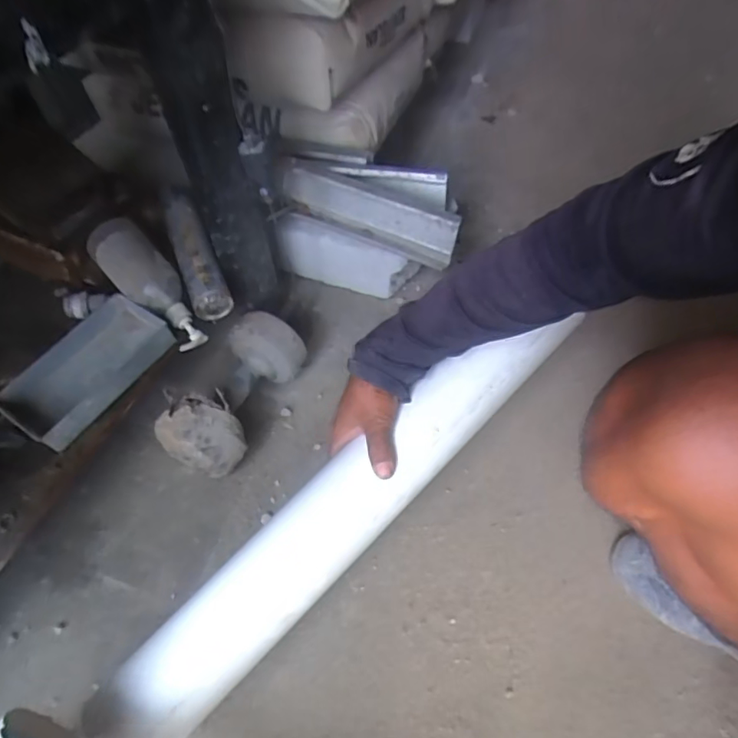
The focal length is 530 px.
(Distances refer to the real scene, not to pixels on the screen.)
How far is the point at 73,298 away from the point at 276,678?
55.7 cm

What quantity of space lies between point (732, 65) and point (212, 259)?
4.787 feet

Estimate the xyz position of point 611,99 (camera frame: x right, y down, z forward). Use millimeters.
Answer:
(592, -658, 1293)

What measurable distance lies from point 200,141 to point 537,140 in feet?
3.000

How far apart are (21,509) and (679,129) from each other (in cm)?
157.1

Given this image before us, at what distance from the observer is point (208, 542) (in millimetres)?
671

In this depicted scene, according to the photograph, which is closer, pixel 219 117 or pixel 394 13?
pixel 219 117

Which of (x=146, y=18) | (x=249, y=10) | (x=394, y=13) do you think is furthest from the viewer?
(x=394, y=13)

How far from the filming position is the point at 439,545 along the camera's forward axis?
0.644 metres

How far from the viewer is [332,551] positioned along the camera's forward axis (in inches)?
20.19

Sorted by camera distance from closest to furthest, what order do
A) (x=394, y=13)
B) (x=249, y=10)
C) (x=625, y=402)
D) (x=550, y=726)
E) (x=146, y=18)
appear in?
1. (x=625, y=402)
2. (x=146, y=18)
3. (x=550, y=726)
4. (x=249, y=10)
5. (x=394, y=13)

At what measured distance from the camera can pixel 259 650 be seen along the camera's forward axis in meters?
0.489

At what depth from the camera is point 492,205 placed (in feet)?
3.277

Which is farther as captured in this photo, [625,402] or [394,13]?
[394,13]

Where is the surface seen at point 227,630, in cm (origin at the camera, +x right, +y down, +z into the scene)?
(-13.0, 24.0, 48.6)

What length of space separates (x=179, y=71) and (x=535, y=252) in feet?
1.317

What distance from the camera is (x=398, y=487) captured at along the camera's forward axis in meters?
0.532

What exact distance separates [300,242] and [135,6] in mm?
417

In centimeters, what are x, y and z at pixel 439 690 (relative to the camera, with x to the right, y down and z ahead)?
(7.3, 33.6, 55.5)

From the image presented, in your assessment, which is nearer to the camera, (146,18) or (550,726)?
(146,18)

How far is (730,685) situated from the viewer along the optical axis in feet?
1.767

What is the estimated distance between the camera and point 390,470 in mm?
508

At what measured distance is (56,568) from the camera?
2.167 feet
